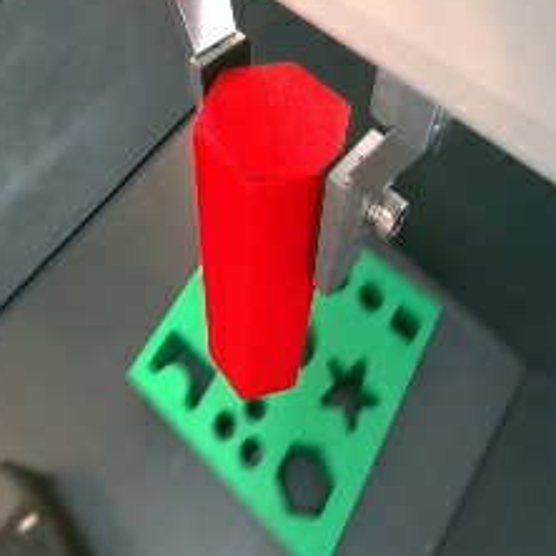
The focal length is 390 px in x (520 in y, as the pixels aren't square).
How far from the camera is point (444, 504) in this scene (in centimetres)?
39.0

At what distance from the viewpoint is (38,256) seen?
478mm

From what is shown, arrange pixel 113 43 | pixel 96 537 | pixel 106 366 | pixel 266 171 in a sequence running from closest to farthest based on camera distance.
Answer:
pixel 266 171, pixel 96 537, pixel 106 366, pixel 113 43

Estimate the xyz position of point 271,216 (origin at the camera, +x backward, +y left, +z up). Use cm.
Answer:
(-11.9, 0.2, 1.4)

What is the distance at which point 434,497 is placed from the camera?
0.392 meters

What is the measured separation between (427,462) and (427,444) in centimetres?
1.3

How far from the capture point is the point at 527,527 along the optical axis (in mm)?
338

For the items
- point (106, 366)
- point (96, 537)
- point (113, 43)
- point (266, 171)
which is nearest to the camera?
point (266, 171)

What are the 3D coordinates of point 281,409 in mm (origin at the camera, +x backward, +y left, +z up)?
(-374, -3, -94)

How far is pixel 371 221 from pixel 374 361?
0.293 m

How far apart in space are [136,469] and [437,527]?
306 millimetres

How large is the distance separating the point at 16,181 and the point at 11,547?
1.015ft

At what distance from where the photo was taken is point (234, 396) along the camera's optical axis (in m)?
0.377

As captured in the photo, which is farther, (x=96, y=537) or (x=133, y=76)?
(x=133, y=76)

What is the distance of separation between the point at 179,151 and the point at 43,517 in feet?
1.218

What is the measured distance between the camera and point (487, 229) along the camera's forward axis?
0.399m

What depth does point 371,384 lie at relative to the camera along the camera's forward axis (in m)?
0.381

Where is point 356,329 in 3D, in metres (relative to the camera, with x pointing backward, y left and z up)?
(-0.402, -0.080, -0.039)

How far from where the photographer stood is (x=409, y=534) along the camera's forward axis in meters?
0.381

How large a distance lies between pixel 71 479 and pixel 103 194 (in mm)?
271

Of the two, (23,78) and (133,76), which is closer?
(23,78)

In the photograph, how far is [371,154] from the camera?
4.19 inches
